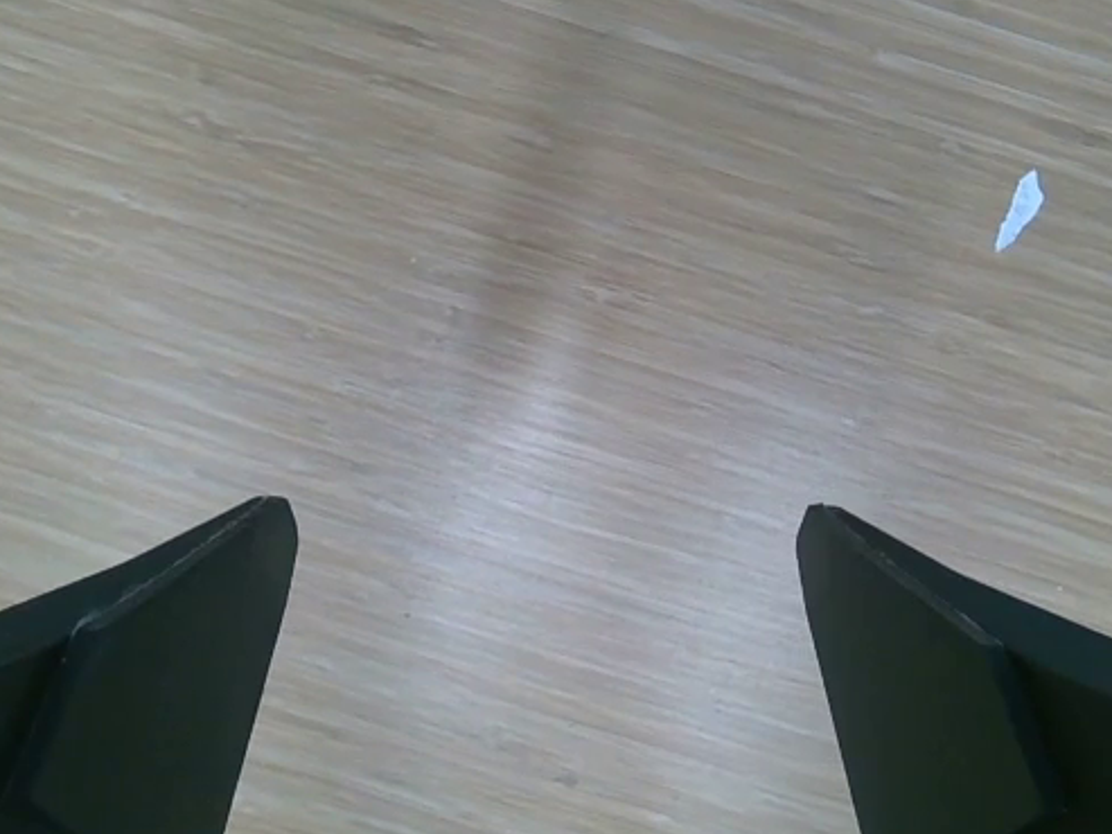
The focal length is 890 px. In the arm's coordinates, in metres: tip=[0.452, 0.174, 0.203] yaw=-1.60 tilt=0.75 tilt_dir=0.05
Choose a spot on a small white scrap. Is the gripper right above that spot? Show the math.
Small white scrap: pixel (1027, 201)
Where the gripper would land: (583, 398)
Gap right in the picture ≈ 0.157 m
Gap up in the picture ≈ 0.074 m
Picture right, in the arm's axes = (cos(yaw), sin(yaw)) = (cos(-1.60), sin(-1.60)) = (-0.029, -1.000)
Picture up, in the arm's axes = (-sin(yaw), cos(yaw)) = (1.000, -0.029)
Move = gap right × picture right + gap up × picture up = 0.157 × (-0.029, -1.000) + 0.074 × (1.000, -0.029) = (0.069, -0.159) m
Target = tip + move = (0.452, 0.174) + (0.069, -0.159) = (0.521, 0.015) m
Length of the move = √(0.069² + (-0.159)²) = 0.173 m
Lined up (within 0.02 m)? 0.173 ≥ 0.02, so no
